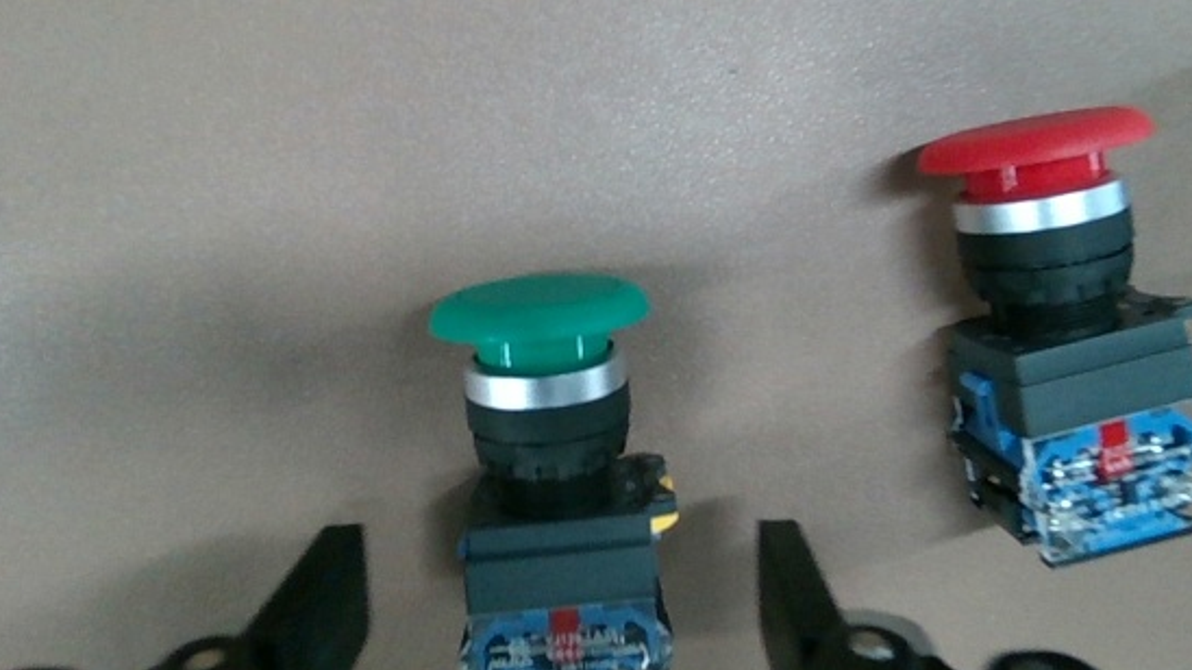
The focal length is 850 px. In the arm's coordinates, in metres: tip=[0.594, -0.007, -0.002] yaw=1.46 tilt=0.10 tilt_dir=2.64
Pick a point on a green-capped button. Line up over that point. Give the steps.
Green-capped button: pixel (549, 440)
Where the gripper would land: (560, 551)
Error right in the image: about -0.001 m
Error up in the image: about 0.027 m
Image right, in the arm's axes = (cos(yaw), sin(yaw)) = (cos(1.46), sin(1.46)) = (0.111, 0.994)
Image up, in the arm's axes = (-sin(yaw), cos(yaw)) = (-0.994, 0.111)
Move = error right * image right + error up * image up = -0.001 * (0.111, 0.994) + 0.027 * (-0.994, 0.111) = (-0.027, 0.002) m
Target = tip + move = (0.594, -0.007) + (-0.027, 0.002) = (0.567, -0.005) m
Length of the move = sqrt((-0.027)^2 + 0.002^2) = 0.027 m
Lined up to begin with (within 0.02 m)? 0.027 >= 0.02, so no
